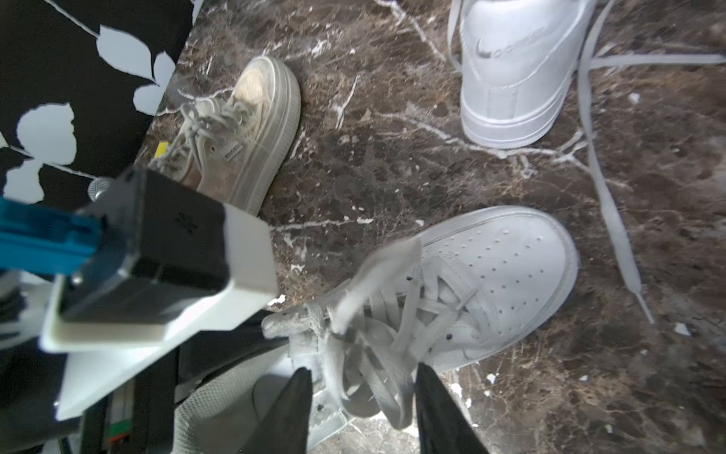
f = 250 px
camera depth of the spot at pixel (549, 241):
16.3 cm.
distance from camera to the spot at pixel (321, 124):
32.8 cm.
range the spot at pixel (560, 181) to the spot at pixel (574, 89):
7.9 cm.
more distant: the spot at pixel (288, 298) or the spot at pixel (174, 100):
The spot at pixel (174, 100).
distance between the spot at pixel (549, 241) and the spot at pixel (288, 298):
24.3 cm.
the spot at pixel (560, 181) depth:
20.3 cm.
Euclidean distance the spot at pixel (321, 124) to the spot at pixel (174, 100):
39.2 cm.
